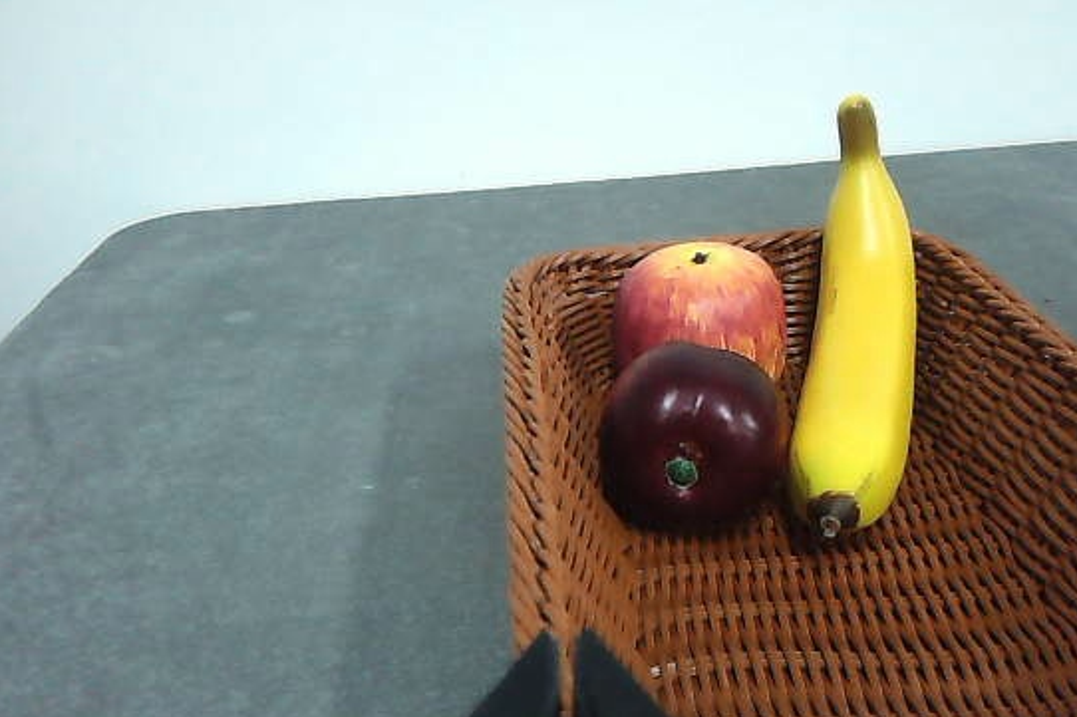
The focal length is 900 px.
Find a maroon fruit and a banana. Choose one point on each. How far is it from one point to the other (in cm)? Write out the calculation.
Maroon fruit: at (696, 426), depth: about 29.0 cm
Banana: at (851, 441), depth: about 29.2 cm
Gap across the image: about 5.0 cm
Depth gap = 29.2 - 29.0 = 0.2 cm
Distance = sqrt(gap across the image^2 + depth gap^2) = sqrt(5.0^2 + 0.2^2) = 5.0 cm
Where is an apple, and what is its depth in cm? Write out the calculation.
Location: (704, 292)
Edge pixels: (617, 303), (784, 311)
Span in the image = sqrt((784 - 617)^2 + (311 - 303)^2) = 167 px
True span: about 6.4 cm
Depth = focal length * true span / span in the image = 900 * 6.4 / 167 = 34.5 cm
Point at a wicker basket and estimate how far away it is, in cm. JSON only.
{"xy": [964, 668], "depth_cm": 26.1}
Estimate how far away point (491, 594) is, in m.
0.307
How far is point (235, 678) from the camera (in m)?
0.283
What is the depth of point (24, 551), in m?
0.343
